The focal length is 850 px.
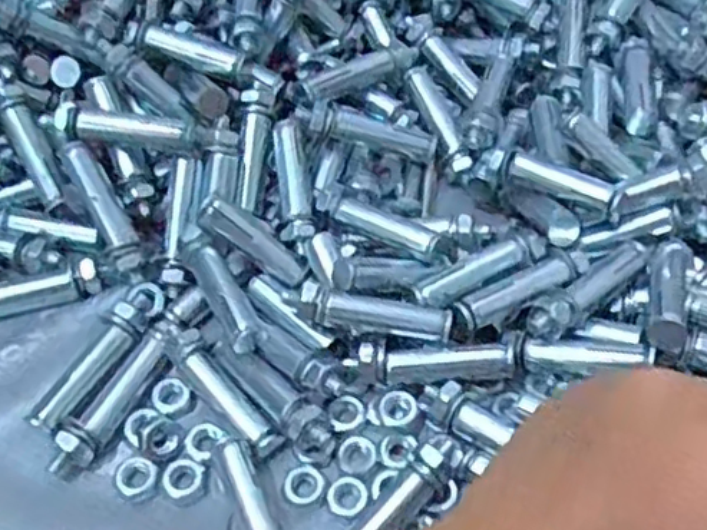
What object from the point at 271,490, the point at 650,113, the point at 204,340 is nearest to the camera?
the point at 271,490

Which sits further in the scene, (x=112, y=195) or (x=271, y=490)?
(x=112, y=195)

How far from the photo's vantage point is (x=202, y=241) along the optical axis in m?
0.306

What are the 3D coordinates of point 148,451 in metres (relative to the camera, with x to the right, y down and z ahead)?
(-0.066, 0.060, 0.275)

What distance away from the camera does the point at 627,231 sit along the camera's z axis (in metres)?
0.302

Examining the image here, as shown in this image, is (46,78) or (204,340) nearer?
(204,340)

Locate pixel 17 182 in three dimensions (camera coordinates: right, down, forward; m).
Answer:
(-0.129, -0.032, 0.332)

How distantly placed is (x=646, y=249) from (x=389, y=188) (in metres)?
0.101

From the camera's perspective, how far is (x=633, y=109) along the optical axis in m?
0.332

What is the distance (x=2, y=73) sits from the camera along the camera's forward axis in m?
0.325

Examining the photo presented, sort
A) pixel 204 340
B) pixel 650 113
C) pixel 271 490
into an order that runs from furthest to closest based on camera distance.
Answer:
1. pixel 650 113
2. pixel 204 340
3. pixel 271 490

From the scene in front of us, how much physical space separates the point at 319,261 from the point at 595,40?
0.513ft

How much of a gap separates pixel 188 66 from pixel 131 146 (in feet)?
0.133

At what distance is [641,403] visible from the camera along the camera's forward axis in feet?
0.544

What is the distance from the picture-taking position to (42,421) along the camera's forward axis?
0.277 meters

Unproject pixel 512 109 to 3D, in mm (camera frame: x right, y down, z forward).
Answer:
(67, -65, 354)

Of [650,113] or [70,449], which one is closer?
[70,449]

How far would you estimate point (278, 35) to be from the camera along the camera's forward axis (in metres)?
0.350

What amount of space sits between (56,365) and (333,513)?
4.20 inches

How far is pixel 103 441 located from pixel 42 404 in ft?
0.081

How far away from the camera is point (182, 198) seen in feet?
1.031

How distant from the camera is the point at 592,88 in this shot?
1.116 feet

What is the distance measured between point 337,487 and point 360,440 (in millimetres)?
17
